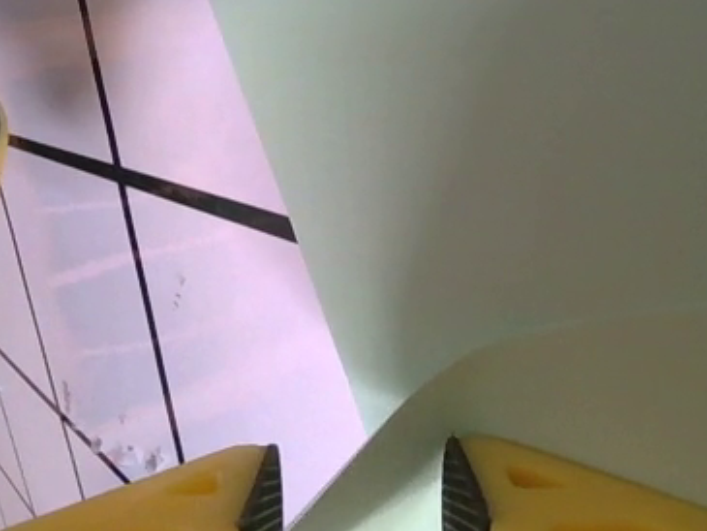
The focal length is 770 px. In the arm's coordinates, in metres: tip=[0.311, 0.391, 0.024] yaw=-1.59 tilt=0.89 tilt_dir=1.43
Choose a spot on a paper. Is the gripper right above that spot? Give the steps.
Paper: pixel (601, 16)
Spot straight below the gripper: (412, 452)
Error right in the picture: about 0.020 m
Error up in the picture: about 0.056 m
Picture right, in the arm's axes = (cos(yaw), sin(yaw)) = (cos(-1.59), sin(-1.59)) = (-0.019, -1.000)
Picture up, in the arm's axes = (-sin(yaw), cos(yaw)) = (1.000, -0.019)
Move = error right * picture right + error up * picture up = 0.020 * (-0.019, -1.000) + 0.056 * (1.000, -0.019) = (0.056, -0.021) m
Goal = tip + move = (0.311, 0.391) + (0.056, -0.021) = (0.367, 0.370) m
Length of the move = sqrt(0.056^2 + (-0.021)^2) = 0.060 m
Lined up (within 0.02 m)? 0.060 >= 0.02, so no
